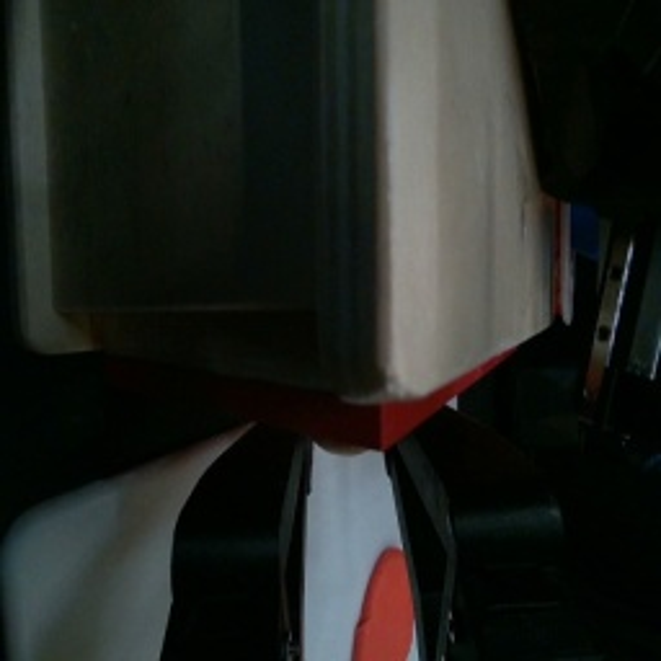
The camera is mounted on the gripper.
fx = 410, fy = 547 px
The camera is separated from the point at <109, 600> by 0.10 metres.
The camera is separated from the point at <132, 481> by 0.11 metres.
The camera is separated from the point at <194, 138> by 0.06 metres.
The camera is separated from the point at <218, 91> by 0.06 metres.
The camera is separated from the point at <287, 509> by 0.09 metres.
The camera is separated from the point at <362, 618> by 0.21 metres.
